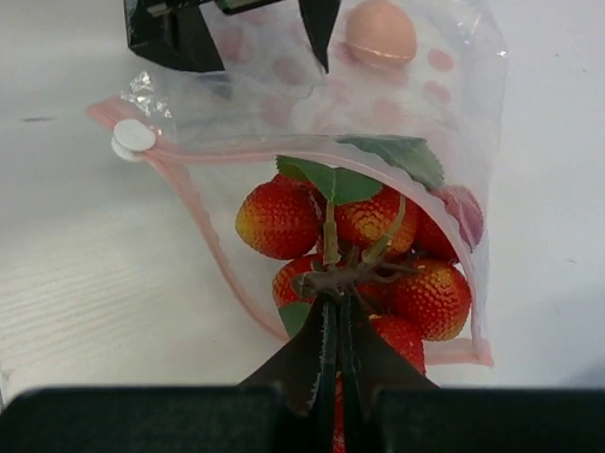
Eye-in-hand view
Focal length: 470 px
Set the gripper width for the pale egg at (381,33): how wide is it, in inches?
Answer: Around 2.3 inches
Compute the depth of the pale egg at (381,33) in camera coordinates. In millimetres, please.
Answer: Around 367 millimetres
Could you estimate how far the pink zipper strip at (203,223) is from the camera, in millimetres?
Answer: Around 282 millimetres
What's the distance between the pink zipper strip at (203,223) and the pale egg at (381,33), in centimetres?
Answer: Around 20.8 centimetres
